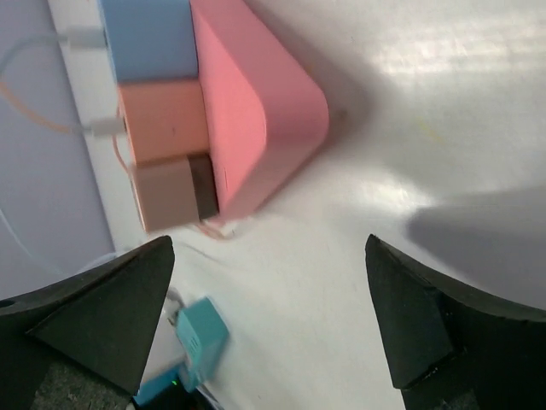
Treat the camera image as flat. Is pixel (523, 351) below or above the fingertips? Pixel (523, 351) appears below the fingertips in the camera image.
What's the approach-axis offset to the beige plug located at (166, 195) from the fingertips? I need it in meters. About 0.044 m along the axis.
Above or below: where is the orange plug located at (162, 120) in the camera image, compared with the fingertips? In the camera image, the orange plug located at (162, 120) is above the fingertips.
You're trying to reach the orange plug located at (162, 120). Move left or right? Left, no doubt.
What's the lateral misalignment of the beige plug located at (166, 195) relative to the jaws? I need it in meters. Roughly 0.059 m left for the beige plug located at (166, 195).
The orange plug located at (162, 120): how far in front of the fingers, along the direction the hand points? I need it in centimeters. Around 6.6 cm to go.
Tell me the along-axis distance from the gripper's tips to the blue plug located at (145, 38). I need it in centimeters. 8.7 cm forward.
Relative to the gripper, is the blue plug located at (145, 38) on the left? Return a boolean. True
